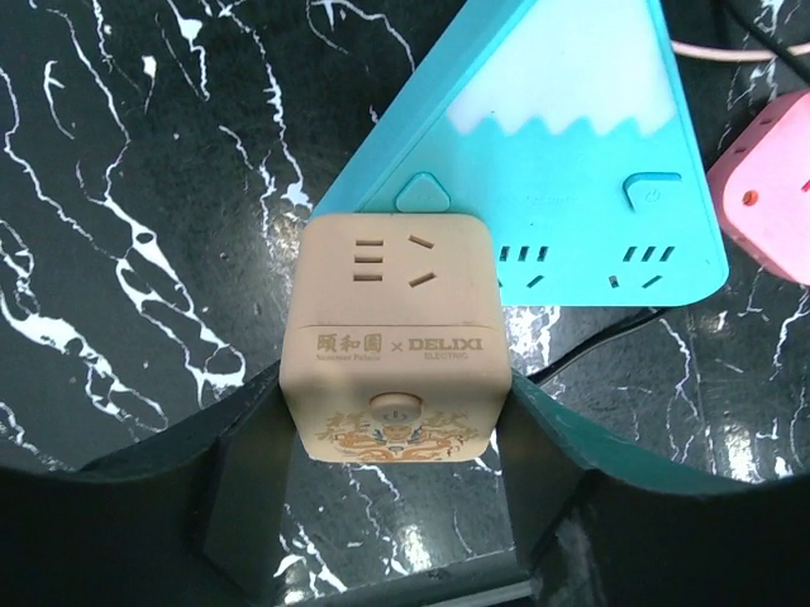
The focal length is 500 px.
Operator: If a spotlight sweeping sideways lit the beige socket cube @ (x=398, y=373) first and then the teal power strip, which way was it moving, right or left?
Robot: right
Operator: To make the teal power strip's bounding box enclose the beige socket cube @ (x=398, y=373) as well, do you extend it on the right or left side?
Robot: left
